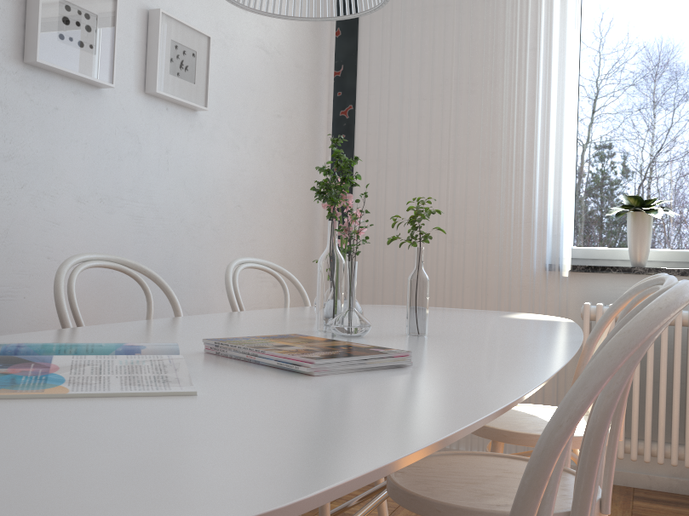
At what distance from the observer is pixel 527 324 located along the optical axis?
77.7 inches

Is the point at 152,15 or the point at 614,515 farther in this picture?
the point at 614,515

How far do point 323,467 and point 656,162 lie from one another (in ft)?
10.8

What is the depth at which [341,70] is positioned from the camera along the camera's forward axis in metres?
3.78

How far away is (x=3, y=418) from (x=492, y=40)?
314 centimetres

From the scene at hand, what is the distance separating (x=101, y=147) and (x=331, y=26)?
1882 millimetres

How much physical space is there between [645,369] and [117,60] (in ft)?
8.00

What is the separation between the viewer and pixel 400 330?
168 centimetres

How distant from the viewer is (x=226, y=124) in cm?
291

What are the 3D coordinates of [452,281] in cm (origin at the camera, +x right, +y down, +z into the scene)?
(50, 11, 347)

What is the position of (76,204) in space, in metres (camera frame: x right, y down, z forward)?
(-0.77, -0.15, 2.17)

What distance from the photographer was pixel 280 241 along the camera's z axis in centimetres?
337

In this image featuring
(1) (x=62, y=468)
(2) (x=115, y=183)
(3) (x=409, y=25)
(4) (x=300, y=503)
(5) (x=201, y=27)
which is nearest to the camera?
(4) (x=300, y=503)

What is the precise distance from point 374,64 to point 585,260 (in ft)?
4.48

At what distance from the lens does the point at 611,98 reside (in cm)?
354

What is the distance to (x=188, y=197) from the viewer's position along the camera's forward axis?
2692mm

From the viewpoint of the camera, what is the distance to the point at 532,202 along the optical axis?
335 cm

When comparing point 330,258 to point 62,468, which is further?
point 330,258

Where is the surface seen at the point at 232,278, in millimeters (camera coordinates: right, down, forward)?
(-340, 60, 2281)

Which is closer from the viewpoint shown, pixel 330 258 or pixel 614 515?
pixel 330 258

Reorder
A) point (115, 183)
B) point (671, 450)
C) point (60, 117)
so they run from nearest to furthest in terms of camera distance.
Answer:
1. point (60, 117)
2. point (115, 183)
3. point (671, 450)

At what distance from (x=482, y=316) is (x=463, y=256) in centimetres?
128

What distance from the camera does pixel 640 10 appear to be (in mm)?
3500
